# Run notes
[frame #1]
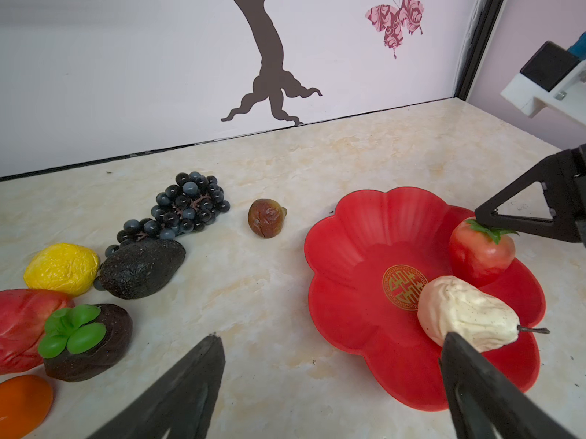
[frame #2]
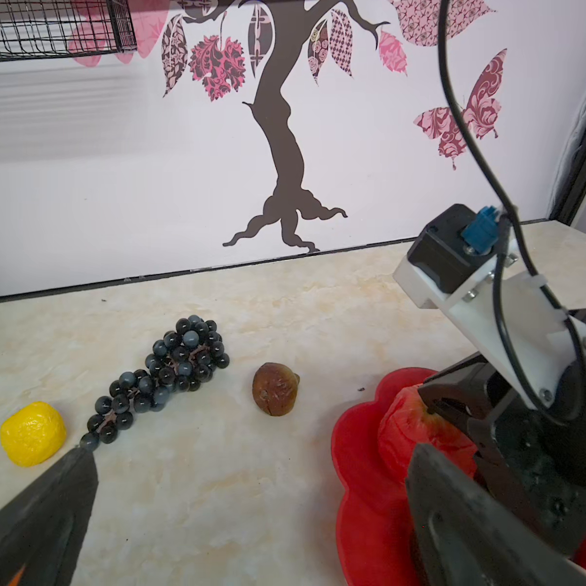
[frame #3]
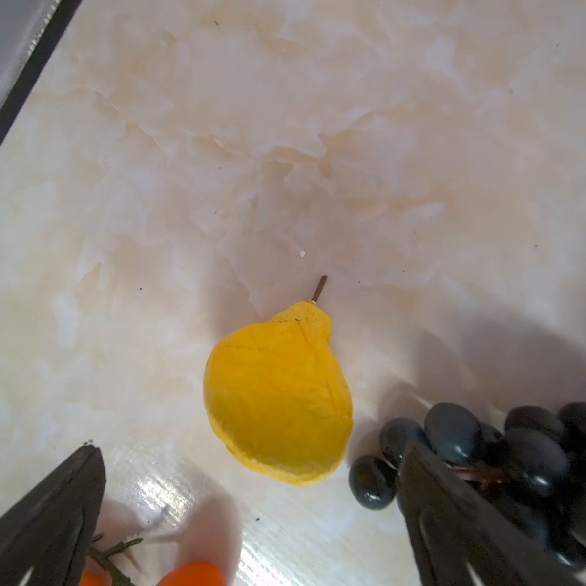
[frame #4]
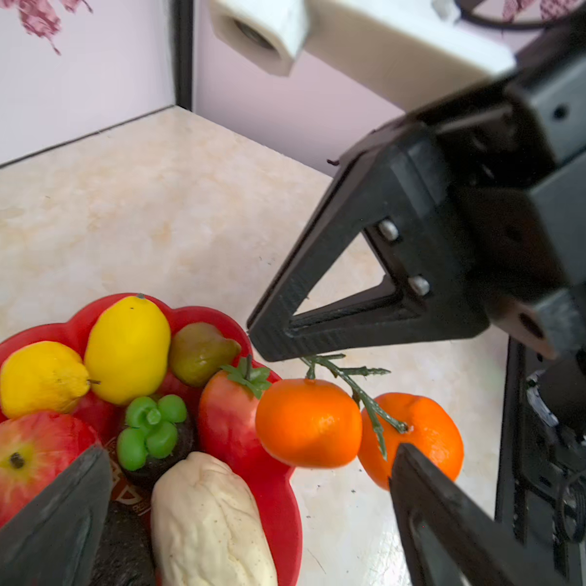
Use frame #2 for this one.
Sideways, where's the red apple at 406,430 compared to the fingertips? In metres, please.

0.124 m right

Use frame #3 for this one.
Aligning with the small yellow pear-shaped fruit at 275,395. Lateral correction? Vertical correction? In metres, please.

0.009 m right, 0.015 m up

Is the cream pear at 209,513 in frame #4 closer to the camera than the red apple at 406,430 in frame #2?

yes

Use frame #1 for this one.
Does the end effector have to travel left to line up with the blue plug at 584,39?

no

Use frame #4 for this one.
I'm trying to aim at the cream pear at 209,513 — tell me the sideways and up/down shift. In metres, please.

0.021 m left, 0.105 m down

